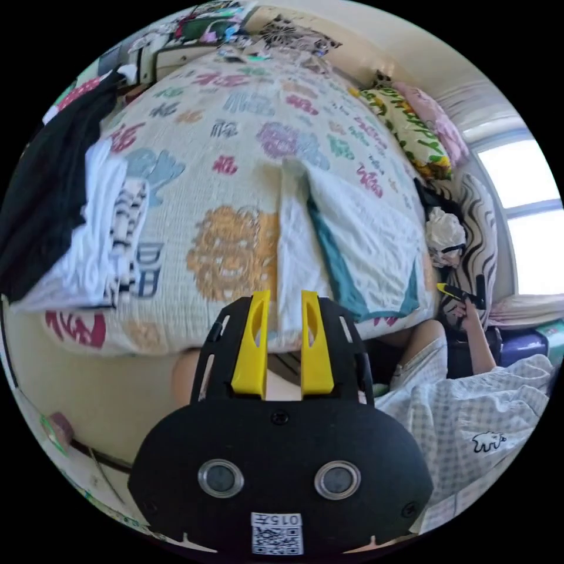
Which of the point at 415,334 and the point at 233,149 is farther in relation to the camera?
the point at 415,334

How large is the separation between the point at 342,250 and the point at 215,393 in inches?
13.22

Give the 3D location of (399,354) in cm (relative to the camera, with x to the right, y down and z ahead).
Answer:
(47.5, 27.3, 54.5)

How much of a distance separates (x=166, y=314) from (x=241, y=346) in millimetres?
182

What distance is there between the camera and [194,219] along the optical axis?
8.88 inches

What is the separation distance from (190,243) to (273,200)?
165mm

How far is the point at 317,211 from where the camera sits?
0.309 metres

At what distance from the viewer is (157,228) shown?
201mm

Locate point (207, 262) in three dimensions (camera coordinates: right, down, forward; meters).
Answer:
(-0.113, -0.037, 0.228)

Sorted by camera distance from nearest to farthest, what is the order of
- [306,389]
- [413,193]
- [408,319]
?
[306,389] < [408,319] < [413,193]

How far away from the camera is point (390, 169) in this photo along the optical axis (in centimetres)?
49.1

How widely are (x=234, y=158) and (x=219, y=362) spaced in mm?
343

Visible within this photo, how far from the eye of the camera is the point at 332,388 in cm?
6.1

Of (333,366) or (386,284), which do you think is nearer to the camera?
(333,366)

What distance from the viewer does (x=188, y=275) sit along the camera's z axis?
0.699ft

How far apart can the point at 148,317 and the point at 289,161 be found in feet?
1.276

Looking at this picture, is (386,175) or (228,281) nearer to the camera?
(228,281)

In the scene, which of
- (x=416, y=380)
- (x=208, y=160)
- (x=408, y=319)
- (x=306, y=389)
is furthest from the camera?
(x=408, y=319)

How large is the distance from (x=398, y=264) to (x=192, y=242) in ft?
1.686

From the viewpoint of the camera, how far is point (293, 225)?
0.287m

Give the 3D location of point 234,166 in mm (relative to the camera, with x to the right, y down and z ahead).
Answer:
(-93, -227, 252)

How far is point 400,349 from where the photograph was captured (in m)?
0.569

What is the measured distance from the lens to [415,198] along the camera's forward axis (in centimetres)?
57.5
